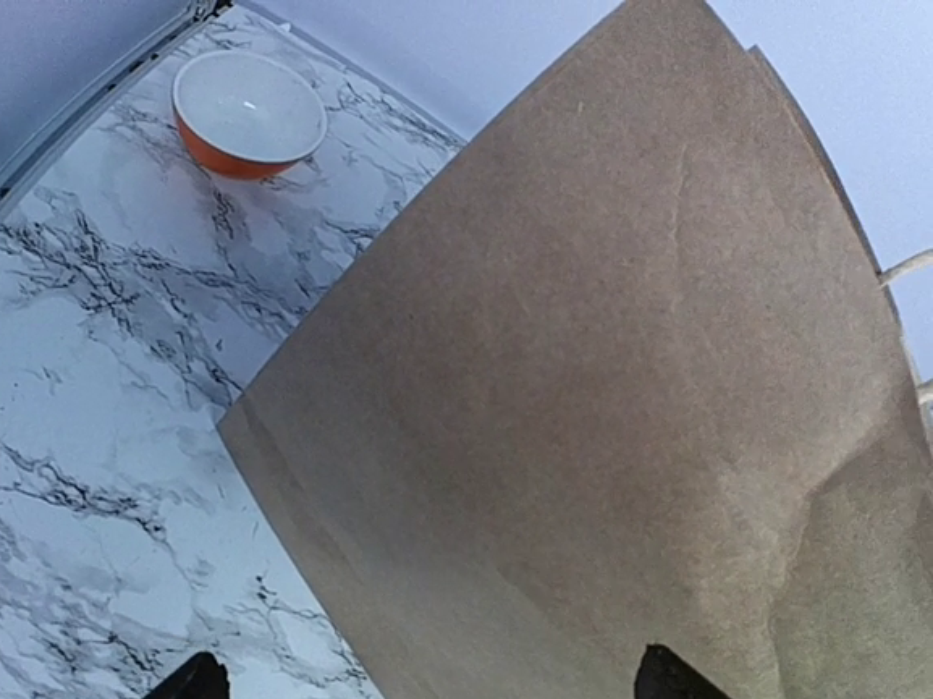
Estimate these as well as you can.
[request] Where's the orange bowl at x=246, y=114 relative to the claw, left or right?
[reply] Left.
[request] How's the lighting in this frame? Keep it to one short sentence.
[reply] The light has a cool bluish tint, and the scene is bright enough to make things out clearly.
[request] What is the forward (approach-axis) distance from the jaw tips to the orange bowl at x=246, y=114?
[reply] 36.4cm.
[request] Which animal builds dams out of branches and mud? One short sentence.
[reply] Beavers build dams out of branches and mud.
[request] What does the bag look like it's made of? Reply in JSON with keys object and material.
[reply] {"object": "bag", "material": "paper"}
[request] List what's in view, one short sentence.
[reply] There's a brown bag with light handles, an orange bowl with a white inside, a white marble-look surface, pale walls, and dark gripper tips at the bottom edge.
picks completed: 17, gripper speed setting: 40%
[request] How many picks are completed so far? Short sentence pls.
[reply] 17 picks are completed so far.
